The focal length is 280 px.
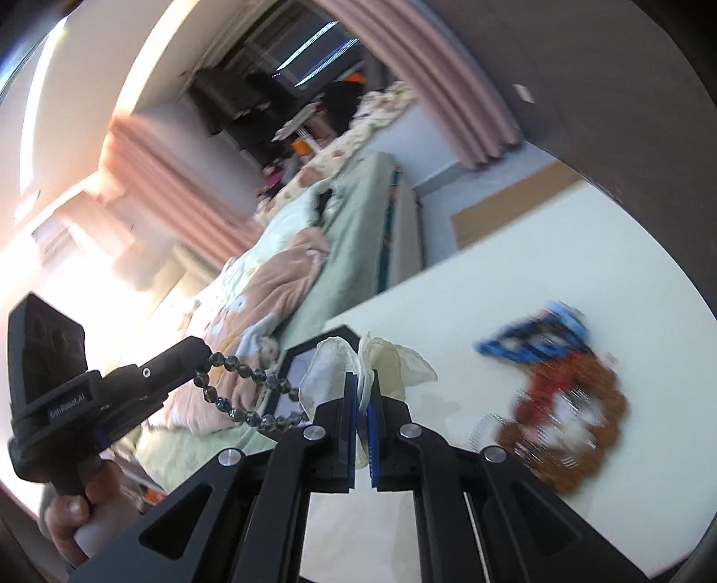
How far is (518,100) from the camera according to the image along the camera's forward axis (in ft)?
3.02

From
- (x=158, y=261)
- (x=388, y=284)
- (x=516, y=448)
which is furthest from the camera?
(x=158, y=261)

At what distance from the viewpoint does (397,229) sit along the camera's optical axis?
1011 millimetres

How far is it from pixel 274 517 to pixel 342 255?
25.71 inches

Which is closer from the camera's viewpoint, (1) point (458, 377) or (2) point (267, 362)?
(1) point (458, 377)

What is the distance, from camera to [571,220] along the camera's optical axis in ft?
0.71

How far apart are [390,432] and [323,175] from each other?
192.9 centimetres

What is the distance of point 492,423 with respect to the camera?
0.17 m

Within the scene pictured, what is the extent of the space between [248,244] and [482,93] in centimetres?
204.0

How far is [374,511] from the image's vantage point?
18.1 cm

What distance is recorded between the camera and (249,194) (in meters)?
2.29

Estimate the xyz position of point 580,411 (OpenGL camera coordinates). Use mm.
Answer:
(129, -61, -113)

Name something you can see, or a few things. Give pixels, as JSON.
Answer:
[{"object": "bracelet", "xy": [244, 397]}, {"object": "sheer cream organza pouch", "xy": [354, 363]}]

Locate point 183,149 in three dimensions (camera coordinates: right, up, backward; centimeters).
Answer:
(-156.4, 141.4, -180.4)

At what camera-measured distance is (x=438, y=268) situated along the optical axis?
34.1 centimetres

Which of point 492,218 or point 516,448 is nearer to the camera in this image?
point 516,448

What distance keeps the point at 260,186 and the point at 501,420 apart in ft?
9.23

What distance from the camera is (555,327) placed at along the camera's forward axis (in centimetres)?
17.4
